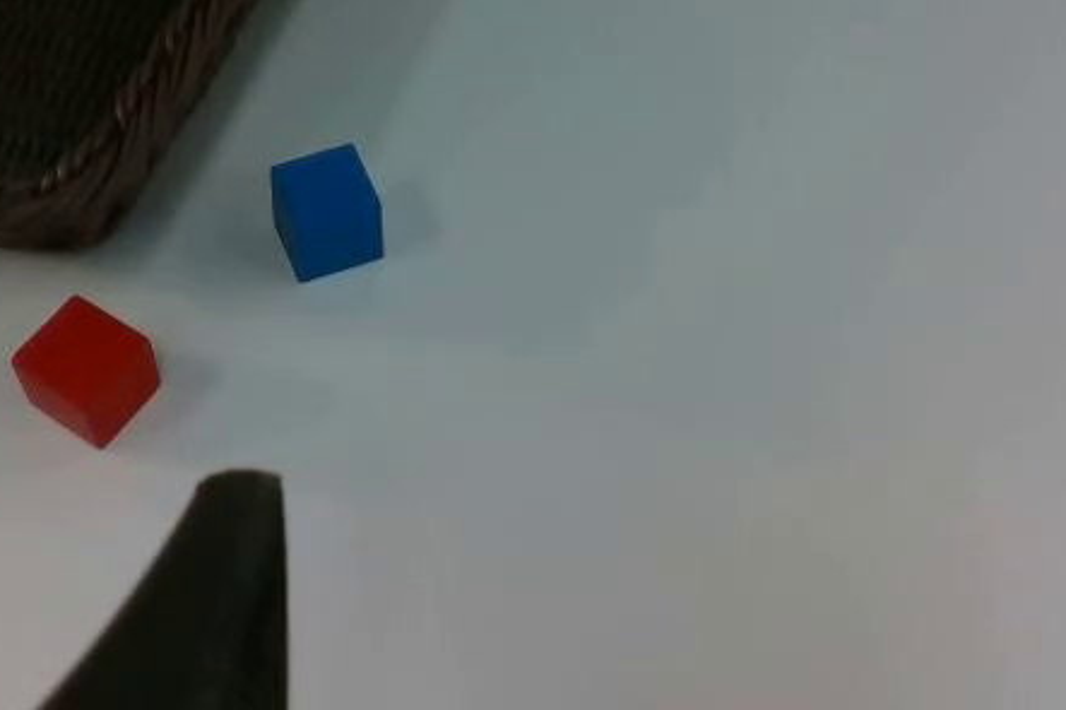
- I'm about to grab the small blue cube at pixel column 330, row 213. How wide is it (millimetres)? Digits only.
= 37
- Quick one: depth of the small red cube at pixel column 90, row 369 (millimetres)? Digits only.
= 431
